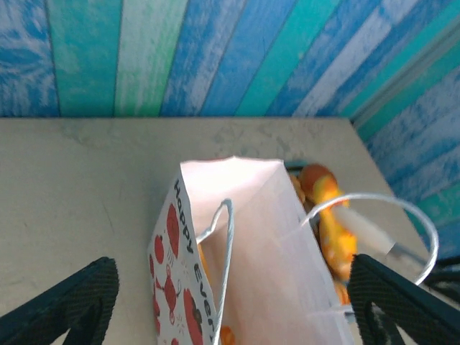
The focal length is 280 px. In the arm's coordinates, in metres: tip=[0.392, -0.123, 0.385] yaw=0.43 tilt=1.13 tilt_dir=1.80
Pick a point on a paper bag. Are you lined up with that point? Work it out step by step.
Paper bag: at (282, 300)
Where the gripper would land if it went straight down: (128, 343)
Error right in the picture ~ 0.137 m
Error up in the picture ~ 0.034 m
Picture right, in the arm's axes = (cos(yaw), sin(yaw)) = (cos(0.43), sin(0.43)) = (0.909, 0.417)
Picture up, in the arm's axes = (-sin(yaw), cos(yaw)) = (-0.417, 0.909)
Move = error right * picture right + error up * picture up = 0.137 * (0.909, 0.417) + 0.034 * (-0.417, 0.909) = (0.110, 0.088) m
Target = tip + move = (0.392, -0.123) + (0.110, 0.088) = (0.502, -0.035) m
Length of the move = sqrt(0.110**2 + 0.088**2) = 0.141 m
Lined up (within 0.02 m)? 0.141 >= 0.02, so no
